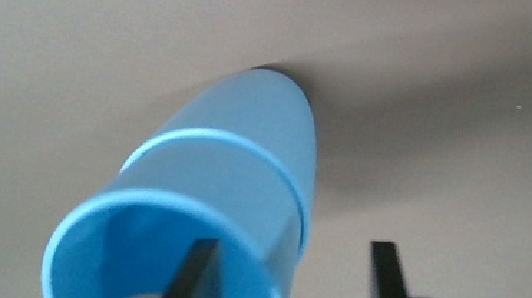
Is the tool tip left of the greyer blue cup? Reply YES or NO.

NO.

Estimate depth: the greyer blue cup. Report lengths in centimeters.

It's roughly 17.8 centimetres from the lens.

